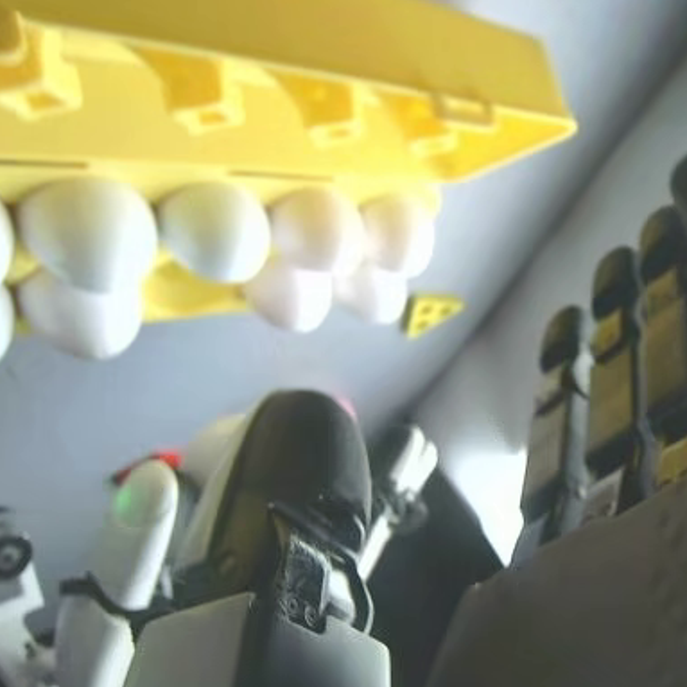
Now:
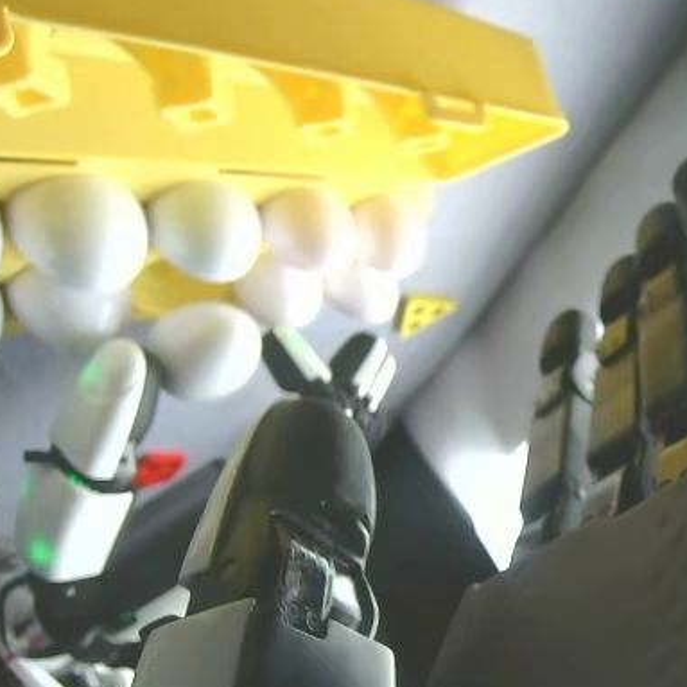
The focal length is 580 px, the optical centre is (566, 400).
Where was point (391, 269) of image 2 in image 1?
[400, 270]
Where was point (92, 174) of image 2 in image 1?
[102, 177]
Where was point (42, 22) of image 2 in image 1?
[52, 26]
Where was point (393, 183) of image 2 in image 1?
[401, 184]
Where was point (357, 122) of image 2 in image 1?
[366, 124]
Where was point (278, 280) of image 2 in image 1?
[289, 281]
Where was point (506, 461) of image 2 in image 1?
[512, 461]
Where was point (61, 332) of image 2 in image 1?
[73, 334]
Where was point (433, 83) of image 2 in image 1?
[441, 84]
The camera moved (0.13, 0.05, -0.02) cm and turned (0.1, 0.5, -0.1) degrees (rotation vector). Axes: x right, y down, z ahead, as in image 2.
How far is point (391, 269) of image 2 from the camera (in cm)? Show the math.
In image 1: (400, 270)
Lens distortion: small
With the camera's turn undone = (400, 270) rotated by (-0.1, -0.5, 0.1) degrees = (395, 270)
Parallax in x = 395 - 391 = 4 px, too small to triangulate
Depth by eye ≈ 28.3 cm
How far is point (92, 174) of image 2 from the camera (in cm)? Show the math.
In image 1: (102, 177)
Lens distortion: too large to triangulate
Depth by eye ≈ 18.6 cm
